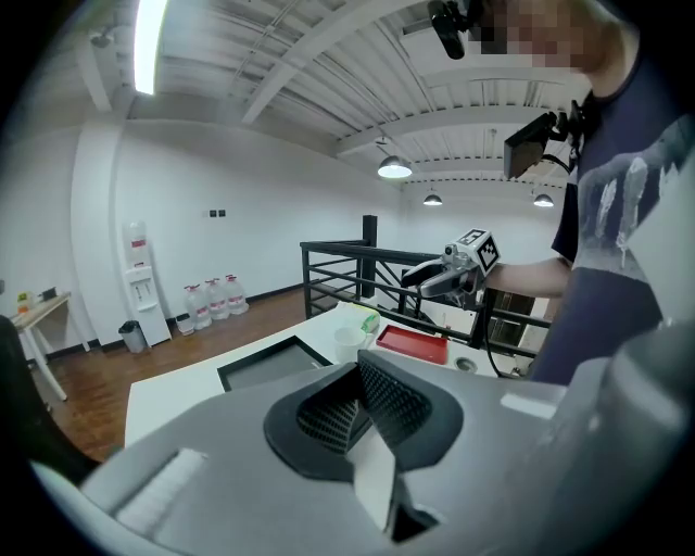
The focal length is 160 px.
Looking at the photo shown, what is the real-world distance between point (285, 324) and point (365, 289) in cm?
121.0

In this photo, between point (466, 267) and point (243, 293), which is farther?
point (243, 293)

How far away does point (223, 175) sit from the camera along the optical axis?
1.690 meters

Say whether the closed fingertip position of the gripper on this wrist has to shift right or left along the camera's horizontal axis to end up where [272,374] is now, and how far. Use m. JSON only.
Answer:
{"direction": "left", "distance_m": 0.190}

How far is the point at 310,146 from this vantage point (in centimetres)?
242.8

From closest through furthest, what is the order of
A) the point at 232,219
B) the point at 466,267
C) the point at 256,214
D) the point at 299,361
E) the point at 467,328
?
the point at 466,267 < the point at 299,361 < the point at 232,219 < the point at 256,214 < the point at 467,328

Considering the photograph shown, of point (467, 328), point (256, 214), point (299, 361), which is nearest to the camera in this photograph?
point (299, 361)

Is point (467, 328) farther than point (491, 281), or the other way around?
point (467, 328)

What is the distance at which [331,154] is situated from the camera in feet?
9.135

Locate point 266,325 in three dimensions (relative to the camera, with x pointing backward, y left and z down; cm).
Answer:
(-189.8, 106.2, 63.3)

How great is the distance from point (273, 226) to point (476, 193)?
5.194 m

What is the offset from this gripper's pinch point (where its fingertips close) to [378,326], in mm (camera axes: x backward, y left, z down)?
(-457, -92, 129)

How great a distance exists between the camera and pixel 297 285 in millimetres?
2967

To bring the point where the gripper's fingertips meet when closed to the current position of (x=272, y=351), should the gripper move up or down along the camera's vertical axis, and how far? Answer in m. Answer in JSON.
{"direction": "down", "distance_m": 0.148}

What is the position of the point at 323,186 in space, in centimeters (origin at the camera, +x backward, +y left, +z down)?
(-288.8, 52.4, -171.0)

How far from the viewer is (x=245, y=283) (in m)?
2.274

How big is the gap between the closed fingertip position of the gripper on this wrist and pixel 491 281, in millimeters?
340

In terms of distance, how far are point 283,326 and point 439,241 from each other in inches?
187.29

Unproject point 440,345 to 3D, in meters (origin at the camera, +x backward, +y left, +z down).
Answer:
(-0.436, -0.270, 0.213)

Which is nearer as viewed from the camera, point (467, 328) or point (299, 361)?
point (299, 361)

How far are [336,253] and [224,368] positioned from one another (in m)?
1.025

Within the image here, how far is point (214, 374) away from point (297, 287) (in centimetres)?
278.1

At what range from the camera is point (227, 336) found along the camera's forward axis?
157.9 cm

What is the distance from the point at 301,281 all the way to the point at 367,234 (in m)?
1.573

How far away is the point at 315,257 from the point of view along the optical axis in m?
3.005

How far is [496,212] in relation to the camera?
11.282 feet

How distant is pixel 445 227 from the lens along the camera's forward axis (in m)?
4.426
